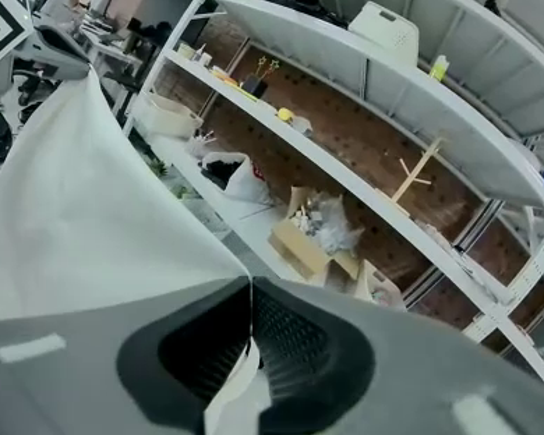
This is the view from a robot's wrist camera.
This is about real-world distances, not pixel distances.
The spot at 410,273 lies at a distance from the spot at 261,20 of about 168.8 cm.
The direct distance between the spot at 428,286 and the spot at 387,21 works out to 136.5 cm.
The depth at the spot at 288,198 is 143.6 cm.
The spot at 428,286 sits 112.8 cm from the camera.
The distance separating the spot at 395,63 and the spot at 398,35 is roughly 11.8 cm.
